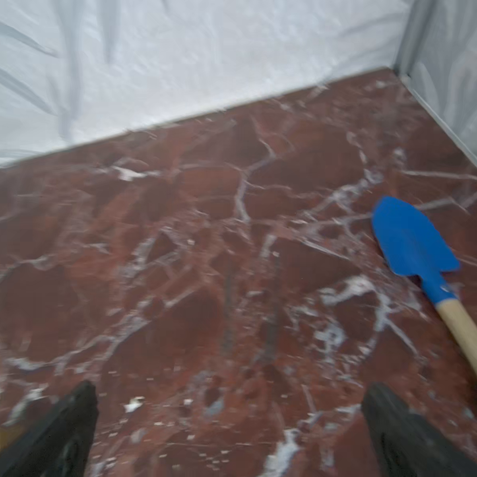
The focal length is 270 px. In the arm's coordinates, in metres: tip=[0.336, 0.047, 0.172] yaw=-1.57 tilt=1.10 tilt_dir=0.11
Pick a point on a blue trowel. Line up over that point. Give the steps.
Blue trowel: pixel (412, 243)
Where the gripper would land: (264, 422)
Error right in the image: about 0.160 m
Error up in the image: about 0.138 m
Image right, in the arm's axes = (cos(yaw), sin(yaw)) = (cos(-1.57), sin(-1.57)) = (0.001, -1.000)
Image up, in the arm's axes = (-sin(yaw), cos(yaw)) = (1.000, 0.001)
Move = error right * image right + error up * image up = 0.160 * (0.001, -1.000) + 0.138 * (1.000, 0.001) = (0.138, -0.160) m
Target = tip + move = (0.336, 0.047) + (0.138, -0.160) = (0.474, -0.113) m
Distance to move = sqrt(0.138^2 + (-0.160)^2) = 0.211 m
Lined up already (within 0.02 m)? 0.211 >= 0.02, so no
